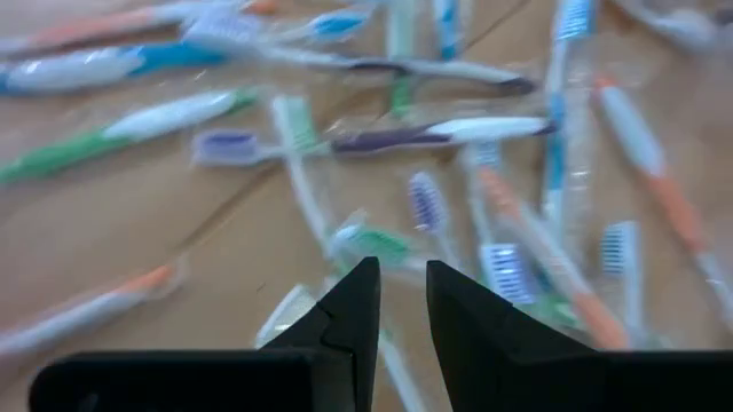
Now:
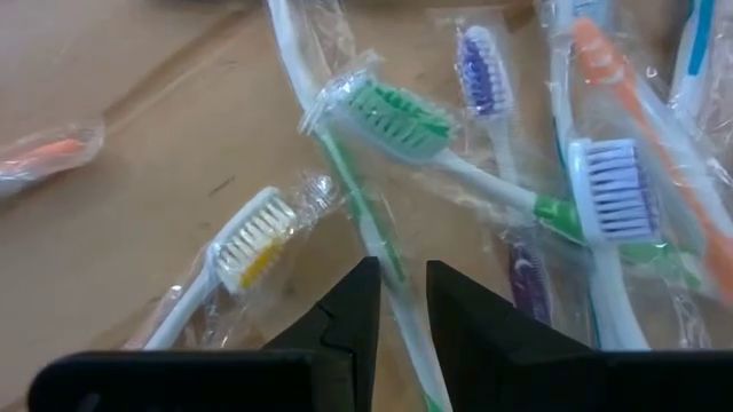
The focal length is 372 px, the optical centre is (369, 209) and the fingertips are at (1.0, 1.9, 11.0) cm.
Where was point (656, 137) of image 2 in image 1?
[535, 238]
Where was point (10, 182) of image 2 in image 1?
[123, 302]
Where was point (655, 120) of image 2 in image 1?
[532, 226]
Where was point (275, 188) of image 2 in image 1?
[304, 285]
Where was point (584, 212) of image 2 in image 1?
[493, 286]
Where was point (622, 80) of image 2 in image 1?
[510, 202]
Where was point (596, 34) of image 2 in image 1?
[492, 174]
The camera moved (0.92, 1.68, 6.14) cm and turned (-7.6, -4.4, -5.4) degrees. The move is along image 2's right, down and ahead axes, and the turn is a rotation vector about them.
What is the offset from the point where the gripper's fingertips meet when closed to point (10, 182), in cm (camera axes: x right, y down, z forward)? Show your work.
In image 1: (123, 302)
Lens distortion: small
Corrected for the turn = (123, 302) rotated by (7.6, 4.4, 5.4) degrees = (162, 227)
Shift in x = 162 - 10 = 152 px
Pixels from centre = 162 - 369 = -207 px
Depth = (focal length * move right - pixels from centre * move ahead) / shift = (372 * 0.92 - (-207) * 6.14) / 152 = (342.24 - (-1270.98)) / 152 = 1613.22 / 152 = 10.6 cm
Right of the camera: about -10.4 cm
Down from the camera: about -0.8 cm
Offset = (right, down, depth) - fingertips = (-10.4, -0.8, 10.6) - (1.0, 1.9, 11.0) = (-11.4, -2.7, -0.4) cm
If I closed now, would that point be between the fingertips? no
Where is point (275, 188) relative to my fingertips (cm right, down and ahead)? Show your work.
In image 1: (304, 285)
Lens distortion: small
Corrected for the turn = (304, 285) rotated by (7.6, 4.4, 5.4) degrees = (330, 229)
Shift in x = 330 - 275 = 55 px
Pixels from centre = 330 - 369 = -39 px
Depth = (focal length * move right - pixels from centre * move ahead) / shift = (372 * 0.92 - (-39) * 6.14) / 55 = (342.24 - (-239.46)) / 55 = 581.7 / 55 = 10.6 cm
Right of the camera = (x - centre x) * depth / focal length = (275 - 369) * 10.6 / 372 = -2.7 cm
Down from the camera = (y - centre y) * depth / focal length = (188 - 209) * 10.6 / 372 = -0.6 cm
Offset = (right, down, depth) - fingertips = (-2.7, -0.6, 10.6) - (1.0, 1.9, 11.0) = (-3.7, -2.5, -0.4) cm
If I closed now, would that point be between the fingertips? no
